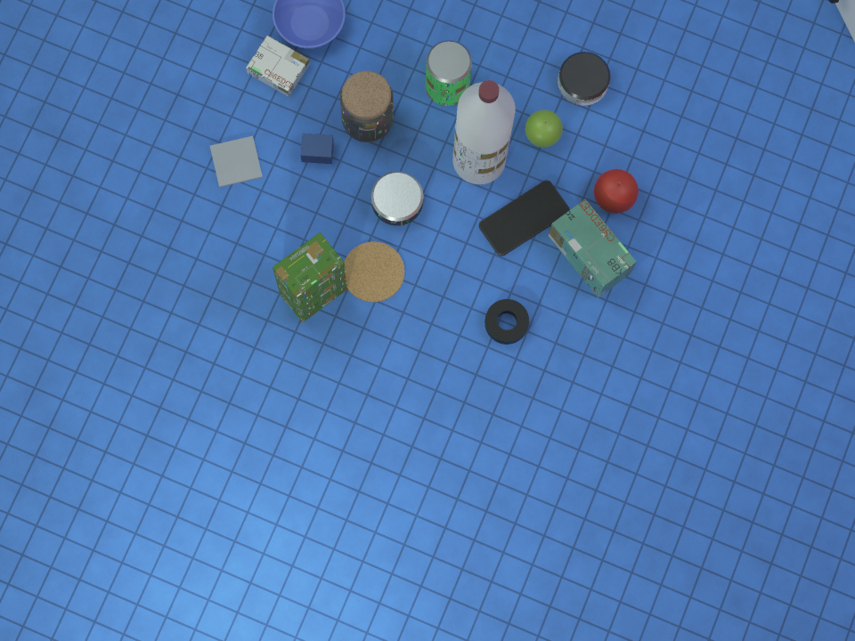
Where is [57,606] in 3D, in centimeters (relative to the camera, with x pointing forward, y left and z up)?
(261.6, 57.1, -44.2)

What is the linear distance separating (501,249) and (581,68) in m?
0.333

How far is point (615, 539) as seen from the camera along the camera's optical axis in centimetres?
265.5

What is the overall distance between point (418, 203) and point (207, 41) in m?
0.460

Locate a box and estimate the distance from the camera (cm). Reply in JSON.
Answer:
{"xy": [591, 247], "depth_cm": 269.0}

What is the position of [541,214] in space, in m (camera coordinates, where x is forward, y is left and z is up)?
(2.771, -0.186, 0.174)

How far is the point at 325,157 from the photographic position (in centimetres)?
276.1

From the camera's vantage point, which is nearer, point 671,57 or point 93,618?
point 93,618

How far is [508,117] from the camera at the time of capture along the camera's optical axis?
8.393ft

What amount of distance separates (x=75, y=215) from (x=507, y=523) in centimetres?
86.2

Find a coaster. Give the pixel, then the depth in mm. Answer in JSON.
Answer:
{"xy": [374, 271], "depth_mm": 2747}

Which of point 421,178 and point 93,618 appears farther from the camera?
point 421,178

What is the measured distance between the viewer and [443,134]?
2.809 m

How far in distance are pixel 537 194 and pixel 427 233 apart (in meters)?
0.191

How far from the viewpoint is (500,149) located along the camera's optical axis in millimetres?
2648

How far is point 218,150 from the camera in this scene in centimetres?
279.1

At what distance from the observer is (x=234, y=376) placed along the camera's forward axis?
2706mm

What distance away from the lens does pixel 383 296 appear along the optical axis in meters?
2.738
